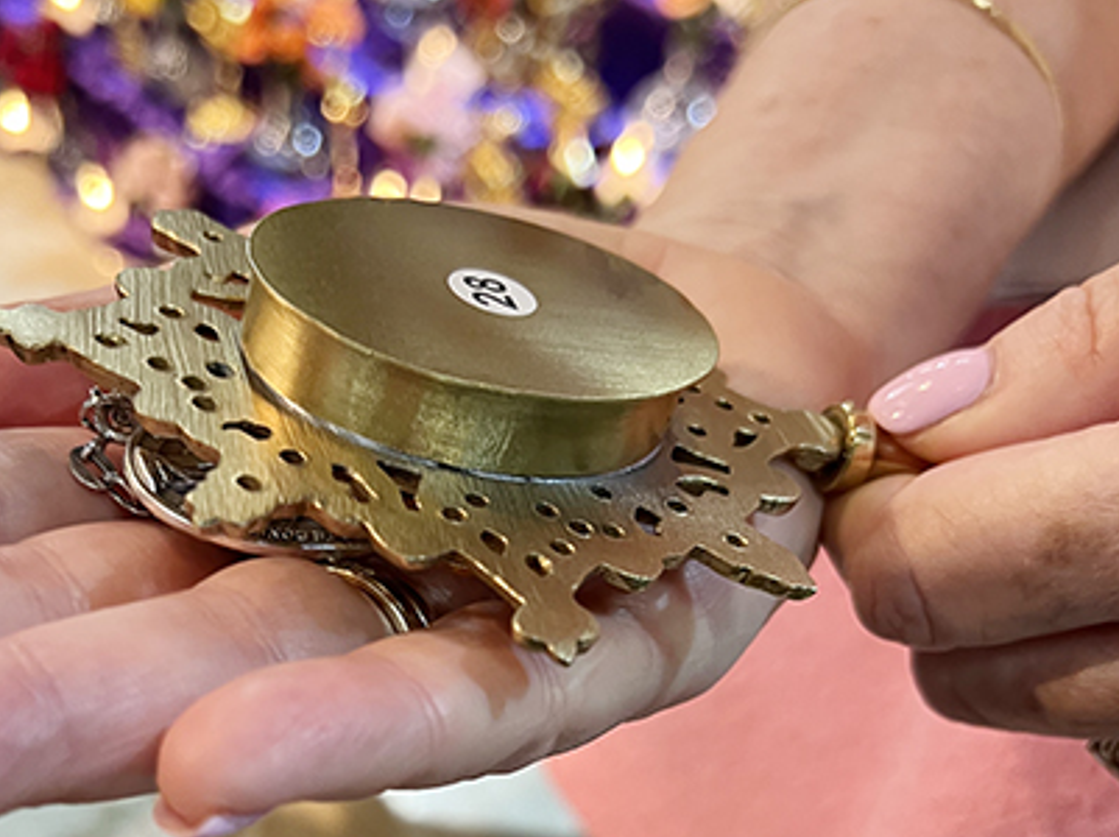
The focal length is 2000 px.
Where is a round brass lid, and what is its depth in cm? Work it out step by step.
Location: (467, 338)
Opposite edges: (255, 288), (701, 378)
Size in the image = sqrt((701 - 255)**2 + (378 - 288)**2) = 455 px
True size ~ 5.9 cm
Distance = focal length * true size / size in the image = 2000 * 5.9 / 455 = 25.9 cm
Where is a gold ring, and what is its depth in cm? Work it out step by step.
Location: (383, 595)
Opposite edges: (325, 562), (428, 626)
Size in the image = sqrt((428 - 325)**2 + (626 - 562)**2) = 121 px
True size ~ 1.5 cm
Distance = focal length * true size / size in the image = 2000 * 1.5 / 121 = 24.8 cm
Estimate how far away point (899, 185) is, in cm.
33.7
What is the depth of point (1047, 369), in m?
0.27
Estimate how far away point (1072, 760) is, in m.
0.30
